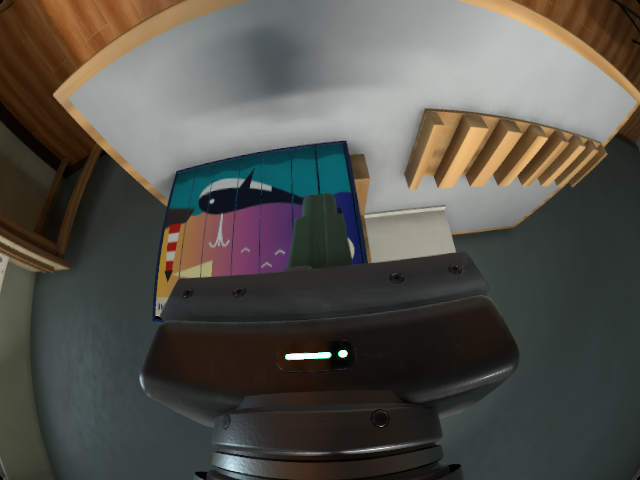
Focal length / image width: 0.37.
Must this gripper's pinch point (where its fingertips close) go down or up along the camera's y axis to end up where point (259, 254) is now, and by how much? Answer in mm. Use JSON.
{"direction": "down", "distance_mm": 36}

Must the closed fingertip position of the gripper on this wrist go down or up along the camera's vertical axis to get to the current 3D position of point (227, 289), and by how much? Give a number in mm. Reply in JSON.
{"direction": "down", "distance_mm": 39}

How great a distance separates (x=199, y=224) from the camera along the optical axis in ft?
0.76

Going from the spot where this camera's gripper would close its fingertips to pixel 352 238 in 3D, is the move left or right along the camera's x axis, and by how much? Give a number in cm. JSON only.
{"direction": "right", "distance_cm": 2.9}

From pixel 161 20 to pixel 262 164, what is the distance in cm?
18.4

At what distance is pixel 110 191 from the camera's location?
2.590 feet

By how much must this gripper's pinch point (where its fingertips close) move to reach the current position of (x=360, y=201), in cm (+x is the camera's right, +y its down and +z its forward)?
(5.3, -2.8, 14.4)

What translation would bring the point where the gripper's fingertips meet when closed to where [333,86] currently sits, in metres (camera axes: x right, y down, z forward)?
(0.012, -0.116, 0.023)

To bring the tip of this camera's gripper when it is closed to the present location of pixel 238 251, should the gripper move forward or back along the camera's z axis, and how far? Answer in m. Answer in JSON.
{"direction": "forward", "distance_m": 0.053}

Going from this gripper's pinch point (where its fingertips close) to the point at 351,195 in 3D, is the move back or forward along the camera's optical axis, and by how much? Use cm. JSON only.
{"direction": "forward", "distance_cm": 6.4}

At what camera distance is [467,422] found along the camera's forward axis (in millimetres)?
395

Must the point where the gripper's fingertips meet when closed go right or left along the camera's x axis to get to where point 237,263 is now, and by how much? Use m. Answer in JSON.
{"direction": "left", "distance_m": 0.076}

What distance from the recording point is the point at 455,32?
0.12 m

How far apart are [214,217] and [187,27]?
0.18 meters

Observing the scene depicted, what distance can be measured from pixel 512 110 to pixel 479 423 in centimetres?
67.9

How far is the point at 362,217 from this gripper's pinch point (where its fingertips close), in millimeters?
192

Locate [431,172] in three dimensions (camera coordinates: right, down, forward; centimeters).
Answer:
(15.8, -9.6, 30.5)

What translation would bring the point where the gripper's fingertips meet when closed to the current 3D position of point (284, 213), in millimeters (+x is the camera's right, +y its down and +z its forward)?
(-34, -3, 63)

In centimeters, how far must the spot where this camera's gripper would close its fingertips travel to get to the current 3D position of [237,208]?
11.0

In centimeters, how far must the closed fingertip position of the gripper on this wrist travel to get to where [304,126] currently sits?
11.8
